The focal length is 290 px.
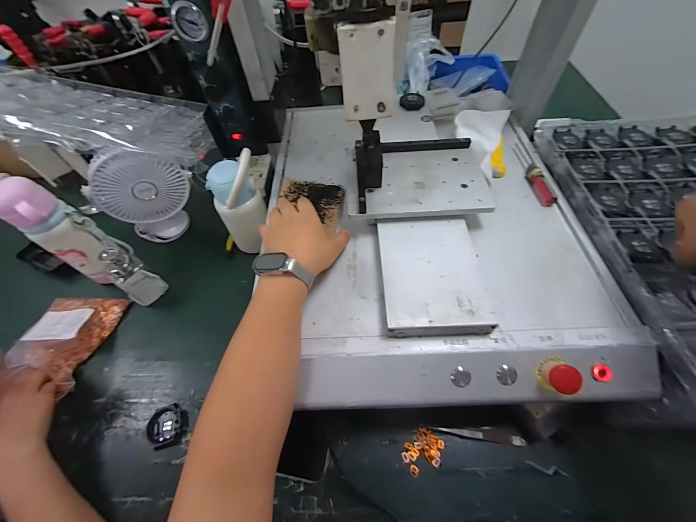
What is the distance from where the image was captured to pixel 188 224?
65.5cm

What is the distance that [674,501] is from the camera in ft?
1.184

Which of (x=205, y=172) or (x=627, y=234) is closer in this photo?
(x=627, y=234)

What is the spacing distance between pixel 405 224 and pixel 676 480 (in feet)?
1.546

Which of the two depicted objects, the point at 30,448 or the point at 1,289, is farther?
the point at 1,289

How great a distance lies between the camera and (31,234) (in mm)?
442

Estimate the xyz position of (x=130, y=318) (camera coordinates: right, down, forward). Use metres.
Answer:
(-0.388, 0.102, 0.524)

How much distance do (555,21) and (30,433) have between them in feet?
3.047

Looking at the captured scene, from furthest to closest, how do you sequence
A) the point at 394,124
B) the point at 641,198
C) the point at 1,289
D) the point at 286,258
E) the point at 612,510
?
1. the point at 1,289
2. the point at 394,124
3. the point at 641,198
4. the point at 612,510
5. the point at 286,258

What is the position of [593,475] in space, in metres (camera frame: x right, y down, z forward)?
(0.307, 0.268, 0.367)

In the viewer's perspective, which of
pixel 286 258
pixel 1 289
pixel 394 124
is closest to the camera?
pixel 286 258

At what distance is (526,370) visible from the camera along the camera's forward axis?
32.3cm

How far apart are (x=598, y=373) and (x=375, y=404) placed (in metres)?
0.243

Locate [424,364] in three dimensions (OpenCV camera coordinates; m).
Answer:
(0.084, 0.114, 0.324)

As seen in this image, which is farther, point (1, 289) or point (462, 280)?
point (1, 289)

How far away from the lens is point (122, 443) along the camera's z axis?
410 mm

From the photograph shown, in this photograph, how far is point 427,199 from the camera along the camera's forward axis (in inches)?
15.78

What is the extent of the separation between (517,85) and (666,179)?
0.943 ft

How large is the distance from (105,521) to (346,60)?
60.3 centimetres

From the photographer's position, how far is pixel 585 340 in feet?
1.058

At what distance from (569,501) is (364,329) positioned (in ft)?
1.078

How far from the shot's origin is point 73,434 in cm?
42.0

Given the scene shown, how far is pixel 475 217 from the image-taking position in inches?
16.94
